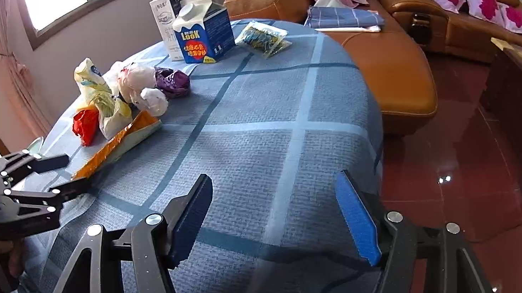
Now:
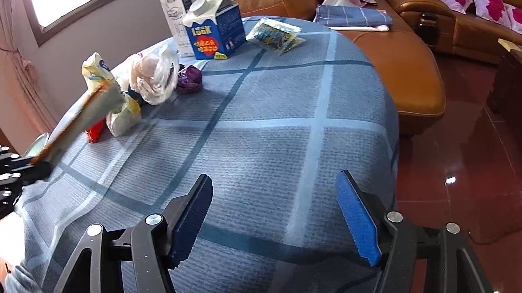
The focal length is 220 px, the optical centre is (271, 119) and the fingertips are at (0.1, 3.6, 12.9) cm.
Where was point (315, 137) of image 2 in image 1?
[296, 139]
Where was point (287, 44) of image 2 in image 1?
[274, 47]
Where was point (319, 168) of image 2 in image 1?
[299, 170]
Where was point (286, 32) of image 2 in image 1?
[273, 36]
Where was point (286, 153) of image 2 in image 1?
[267, 156]
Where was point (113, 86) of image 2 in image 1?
[105, 91]
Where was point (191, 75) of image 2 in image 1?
[179, 80]
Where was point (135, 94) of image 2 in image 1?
[126, 98]
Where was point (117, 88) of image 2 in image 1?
[109, 92]
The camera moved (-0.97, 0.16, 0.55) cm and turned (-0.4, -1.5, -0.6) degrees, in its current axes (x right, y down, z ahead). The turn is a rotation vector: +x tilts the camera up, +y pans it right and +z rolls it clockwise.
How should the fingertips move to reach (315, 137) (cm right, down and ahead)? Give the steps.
Same point in image 1: (296, 139)
Lens distortion: small
Without the rotation = (296, 139) rotated by (0.4, 1.5, 0.6) degrees = (302, 138)
Disparity in x = 302 - 315 = -13 px
Pixels from centre = 302 - 271 = 31 px
Depth = (focal length · move right - pixels from centre · move ahead) / disparity = (220 · (-0.97) - 31 · 0.55) / (-13) = (-213.4 - 17.05) / (-13) = -230.45 / (-13) = 17.7 cm
Right of the camera = (x - centre x) · depth / focal length = (315 - 271) · 17.7 / 220 = 3.5 cm
Down from the camera = (y - centre y) · depth / focal length = (137 - 119) · 17.7 / 220 = 1.4 cm
Offset = (right, down, depth) - fingertips = (3.5, 1.4, 17.7) - (0.1, 3.6, 12.9) = (3.4, -2.2, 4.8) cm
Would the fingertips close on that exact spot? no
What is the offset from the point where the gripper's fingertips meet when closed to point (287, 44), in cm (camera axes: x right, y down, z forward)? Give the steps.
Same point in image 1: (274, 47)
Lens distortion: small
Without the rotation = (274, 47) rotated by (0.4, 1.5, 0.6) degrees = (281, 45)
Disparity in x = 281 - 287 = -6 px, too small to triangulate
Estimated depth ≈ 30.0 cm
Right of the camera ≈ 2.3 cm
Down from the camera ≈ -10.8 cm
Offset = (right, down, depth) - fingertips = (2.3, -10.8, 30.0) - (0.1, 3.6, 12.9) = (2.2, -14.4, 17.1) cm
Would the fingertips close on that exact spot? no
